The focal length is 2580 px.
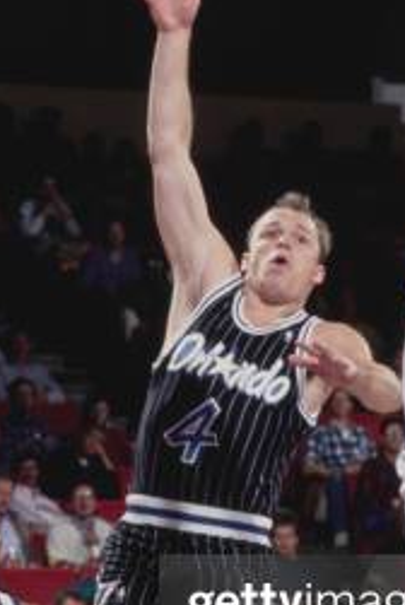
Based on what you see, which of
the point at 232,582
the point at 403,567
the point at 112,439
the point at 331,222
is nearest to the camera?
the point at 232,582

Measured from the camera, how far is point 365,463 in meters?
17.4

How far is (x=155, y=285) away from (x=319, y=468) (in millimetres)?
3467

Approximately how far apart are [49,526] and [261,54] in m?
10.4

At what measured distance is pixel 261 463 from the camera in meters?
7.87

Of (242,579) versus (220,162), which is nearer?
(242,579)

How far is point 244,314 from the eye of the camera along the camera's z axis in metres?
7.97

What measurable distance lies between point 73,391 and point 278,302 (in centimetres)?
1243

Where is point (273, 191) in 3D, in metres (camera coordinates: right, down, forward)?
(0.62, -0.97, 22.64)

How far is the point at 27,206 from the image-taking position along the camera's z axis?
69.3 feet

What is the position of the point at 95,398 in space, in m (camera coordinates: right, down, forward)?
(-0.80, 0.72, 19.34)

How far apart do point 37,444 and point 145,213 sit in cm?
506

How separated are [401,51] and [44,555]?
1139 cm

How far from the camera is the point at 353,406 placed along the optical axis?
18760 mm

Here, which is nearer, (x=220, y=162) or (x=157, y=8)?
(x=157, y=8)

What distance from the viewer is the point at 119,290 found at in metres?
20.4

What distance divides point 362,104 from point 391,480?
29.9 ft

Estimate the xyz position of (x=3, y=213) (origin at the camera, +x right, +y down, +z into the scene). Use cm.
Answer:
(-165, -74, 2146)

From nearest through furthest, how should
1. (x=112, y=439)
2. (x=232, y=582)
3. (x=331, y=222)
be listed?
(x=232, y=582) < (x=112, y=439) < (x=331, y=222)

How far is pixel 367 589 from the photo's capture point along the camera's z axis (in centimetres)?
1383

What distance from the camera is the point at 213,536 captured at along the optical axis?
7843mm

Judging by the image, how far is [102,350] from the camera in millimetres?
20370

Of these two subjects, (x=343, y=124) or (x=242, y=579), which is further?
(x=343, y=124)
